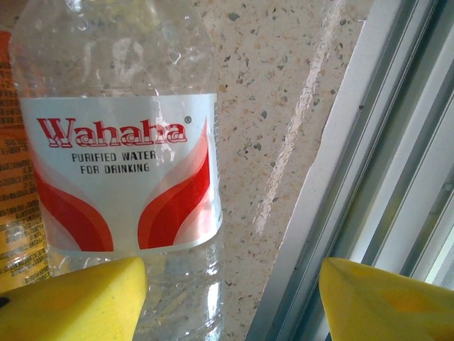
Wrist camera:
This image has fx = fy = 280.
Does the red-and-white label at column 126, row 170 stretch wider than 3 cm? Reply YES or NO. YES.
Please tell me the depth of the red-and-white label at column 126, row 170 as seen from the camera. 7.6 cm.
